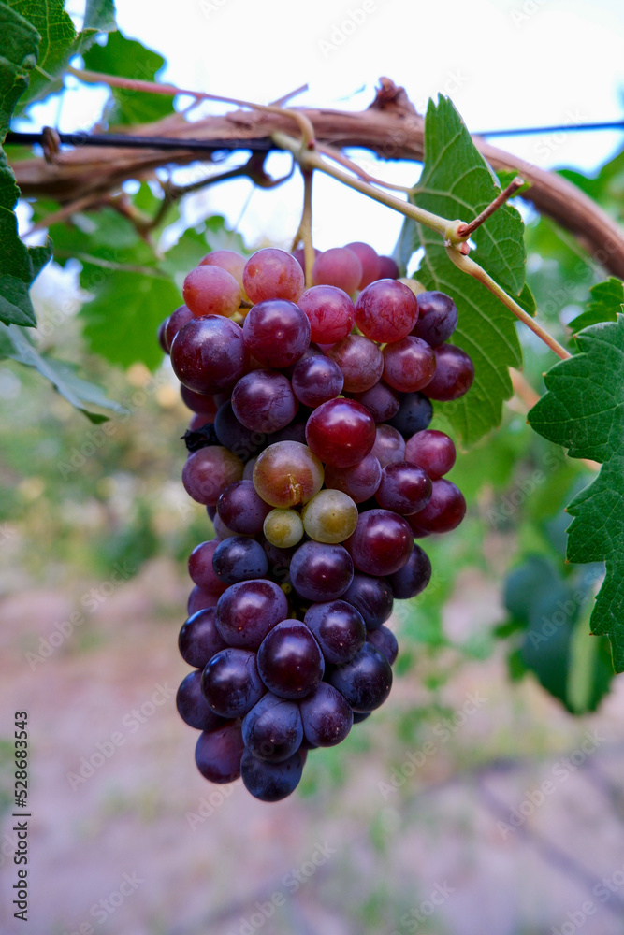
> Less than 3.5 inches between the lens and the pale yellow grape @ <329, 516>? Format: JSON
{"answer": false}
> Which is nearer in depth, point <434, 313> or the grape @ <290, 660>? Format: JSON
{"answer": "grape @ <290, 660>"}
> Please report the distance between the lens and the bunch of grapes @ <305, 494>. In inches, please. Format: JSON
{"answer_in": 7.7}
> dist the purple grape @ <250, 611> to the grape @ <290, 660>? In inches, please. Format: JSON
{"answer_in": 0.7}
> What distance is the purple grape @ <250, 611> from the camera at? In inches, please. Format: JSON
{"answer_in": 7.4}
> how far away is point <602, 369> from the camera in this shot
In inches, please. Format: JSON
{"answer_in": 7.9}
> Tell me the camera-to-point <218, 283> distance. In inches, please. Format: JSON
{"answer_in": 8.1}
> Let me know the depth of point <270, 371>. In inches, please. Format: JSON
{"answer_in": 7.8}
